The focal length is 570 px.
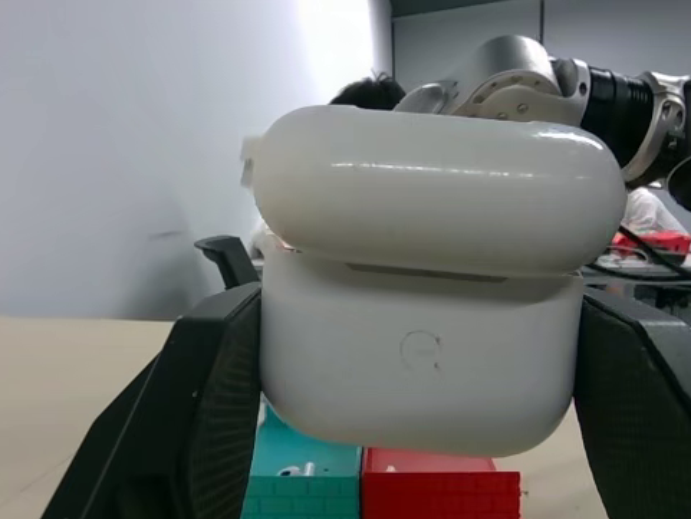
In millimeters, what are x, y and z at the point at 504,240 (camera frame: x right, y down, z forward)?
(21, -3, 75)

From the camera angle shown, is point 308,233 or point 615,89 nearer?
point 308,233

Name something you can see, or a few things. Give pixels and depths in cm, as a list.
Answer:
- case (420, 309): 8.4 cm

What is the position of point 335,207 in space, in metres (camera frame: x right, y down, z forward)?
(-0.001, -0.007, 0.076)

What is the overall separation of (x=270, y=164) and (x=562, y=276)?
4.6 centimetres

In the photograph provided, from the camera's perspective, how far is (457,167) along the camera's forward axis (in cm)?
7.5

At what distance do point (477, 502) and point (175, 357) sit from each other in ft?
0.69

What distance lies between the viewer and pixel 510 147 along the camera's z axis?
0.08 meters

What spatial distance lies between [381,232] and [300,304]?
1.8cm

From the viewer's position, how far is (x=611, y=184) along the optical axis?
0.251 ft

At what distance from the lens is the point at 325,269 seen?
86 millimetres

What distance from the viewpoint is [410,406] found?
0.09 meters

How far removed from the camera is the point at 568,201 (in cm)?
7.3

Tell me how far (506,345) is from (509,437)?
0.57 inches

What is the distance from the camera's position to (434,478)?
0.24 m

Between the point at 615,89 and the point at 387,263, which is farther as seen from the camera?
the point at 615,89

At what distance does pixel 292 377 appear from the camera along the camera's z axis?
0.286 feet

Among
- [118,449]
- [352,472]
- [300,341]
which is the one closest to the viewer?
[118,449]
